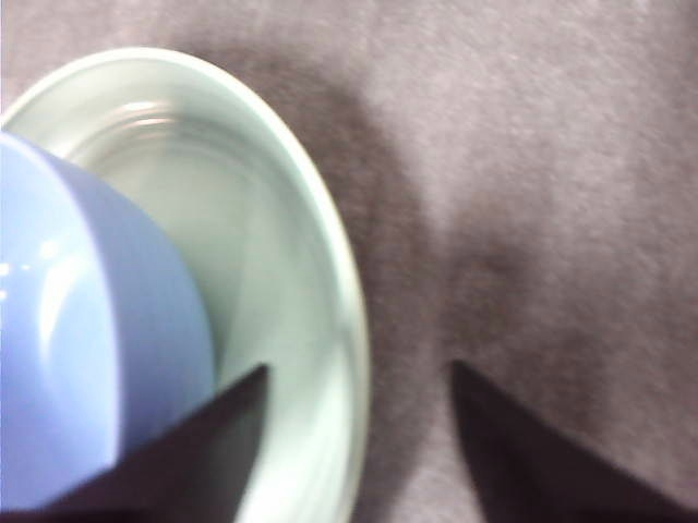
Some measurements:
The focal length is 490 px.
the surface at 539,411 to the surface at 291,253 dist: 0.08 metres.
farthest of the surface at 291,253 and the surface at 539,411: The surface at 291,253.
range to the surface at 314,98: 0.15 metres.
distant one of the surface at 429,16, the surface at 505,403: The surface at 429,16.
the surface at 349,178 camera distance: 0.15 metres.
